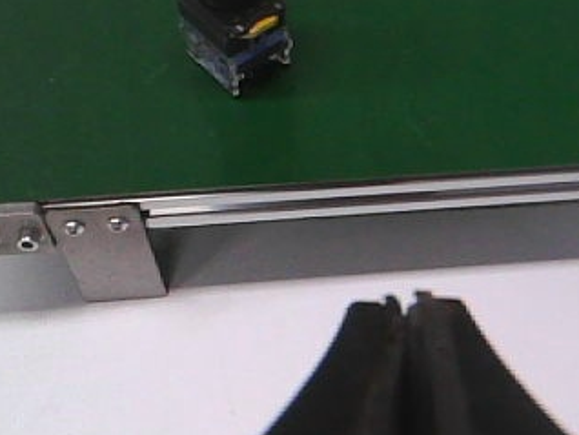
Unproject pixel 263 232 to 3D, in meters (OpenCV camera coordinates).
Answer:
(-0.012, 0.006, 0.409)

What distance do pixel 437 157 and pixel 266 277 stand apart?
10.0 cm

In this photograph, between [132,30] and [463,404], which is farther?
[132,30]

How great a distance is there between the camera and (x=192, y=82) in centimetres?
36.8

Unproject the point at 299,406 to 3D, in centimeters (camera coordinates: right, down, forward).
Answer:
(0.1, 1.9, 9.1)

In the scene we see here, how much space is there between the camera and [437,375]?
0.095 meters

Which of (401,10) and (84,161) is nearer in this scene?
(84,161)

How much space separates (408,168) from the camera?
0.337 m

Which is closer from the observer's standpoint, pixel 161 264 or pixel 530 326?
pixel 530 326

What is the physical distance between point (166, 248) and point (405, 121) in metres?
0.125

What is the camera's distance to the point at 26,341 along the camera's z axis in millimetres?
388

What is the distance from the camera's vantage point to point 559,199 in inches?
13.55

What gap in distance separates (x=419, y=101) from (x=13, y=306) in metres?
0.190

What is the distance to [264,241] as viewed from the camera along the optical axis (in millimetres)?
406

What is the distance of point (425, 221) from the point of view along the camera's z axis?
0.406 m

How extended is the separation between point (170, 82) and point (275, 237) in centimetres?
8.5

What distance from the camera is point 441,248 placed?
0.398 meters

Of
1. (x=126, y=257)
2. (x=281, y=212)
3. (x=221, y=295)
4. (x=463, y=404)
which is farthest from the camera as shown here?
(x=221, y=295)

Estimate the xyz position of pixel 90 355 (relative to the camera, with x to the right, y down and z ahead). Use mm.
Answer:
(-79, 55, 382)

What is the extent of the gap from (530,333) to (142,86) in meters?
0.190

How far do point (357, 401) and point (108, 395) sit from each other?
0.295 metres

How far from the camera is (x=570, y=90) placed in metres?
0.354

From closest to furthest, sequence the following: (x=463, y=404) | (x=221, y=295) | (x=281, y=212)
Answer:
(x=463, y=404) → (x=281, y=212) → (x=221, y=295)
